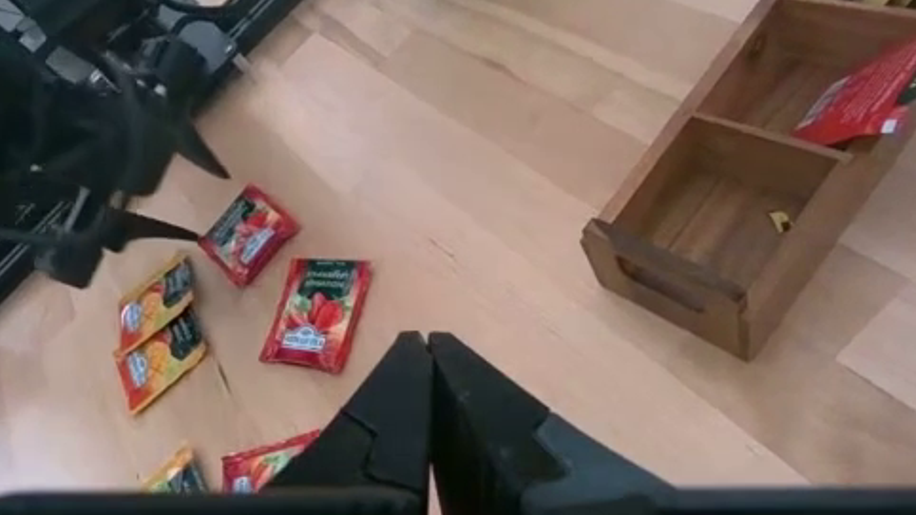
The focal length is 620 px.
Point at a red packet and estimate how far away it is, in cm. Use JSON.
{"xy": [310, 335], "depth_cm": 39.6}
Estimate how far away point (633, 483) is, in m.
0.060
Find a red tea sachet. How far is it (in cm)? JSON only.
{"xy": [255, 464], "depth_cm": 37.2}
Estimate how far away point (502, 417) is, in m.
0.074
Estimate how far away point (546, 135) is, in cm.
38.7
